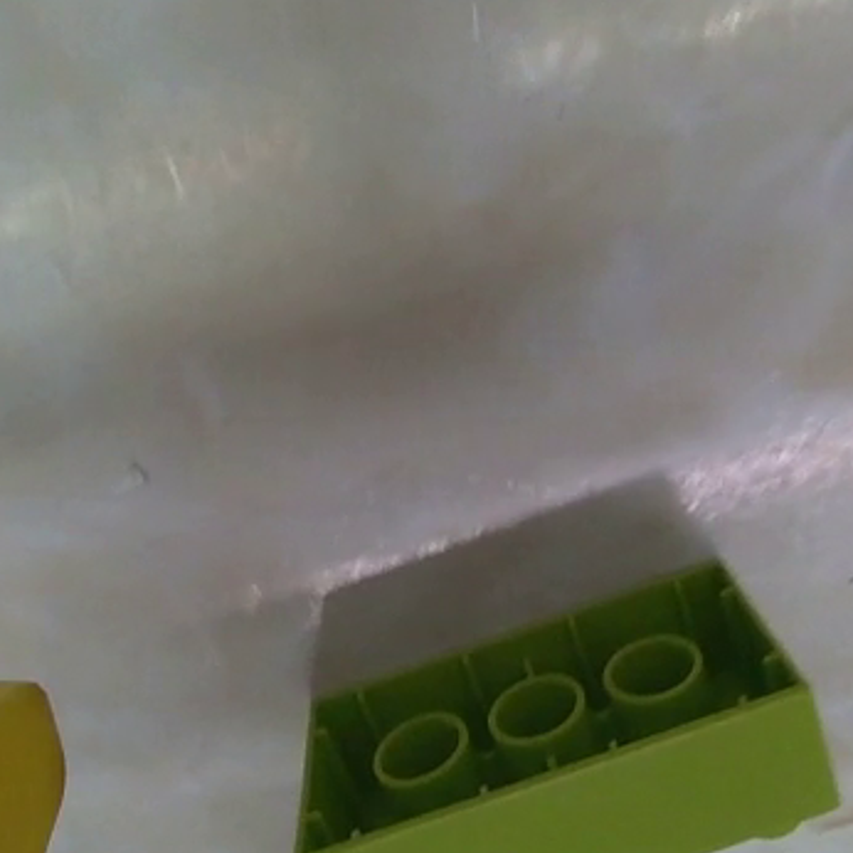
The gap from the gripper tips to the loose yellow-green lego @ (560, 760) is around 2.7 centimetres.
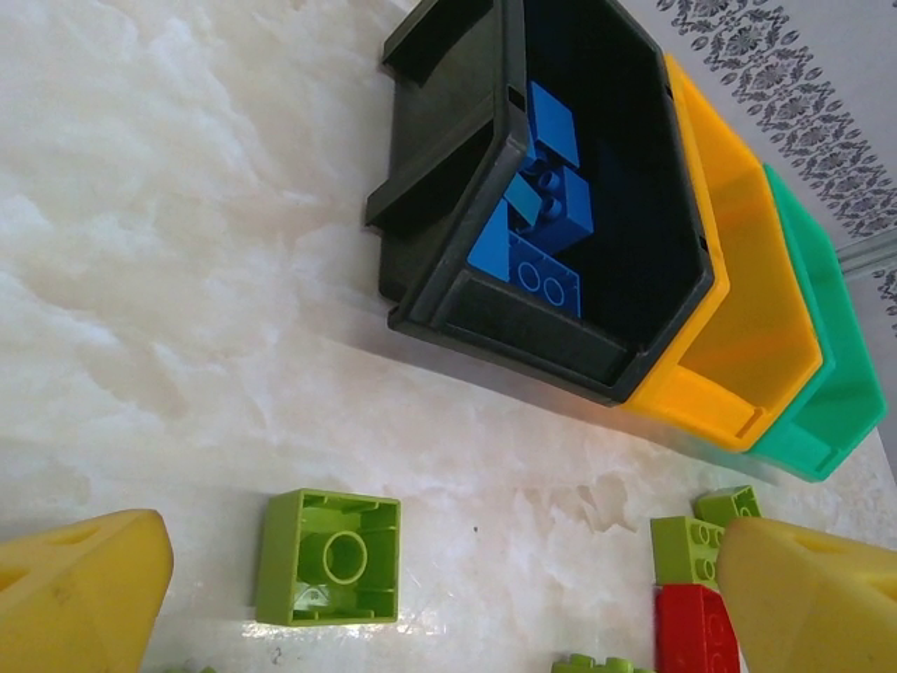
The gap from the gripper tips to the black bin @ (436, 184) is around 12.4 centimetres.
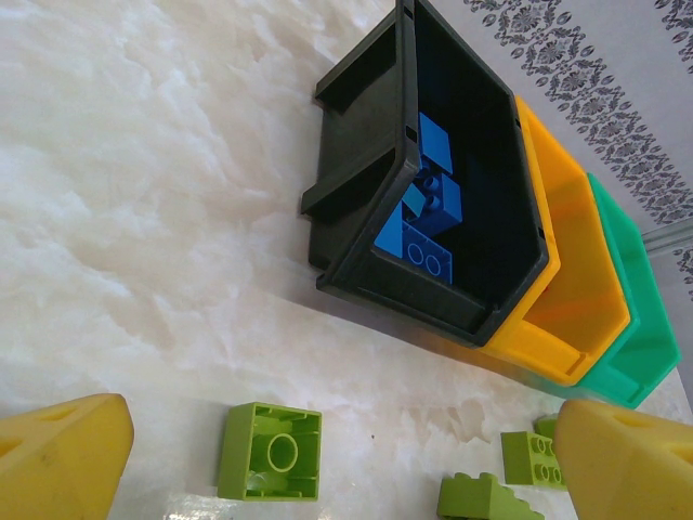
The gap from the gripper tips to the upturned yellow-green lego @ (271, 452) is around 8.0 centimetres.
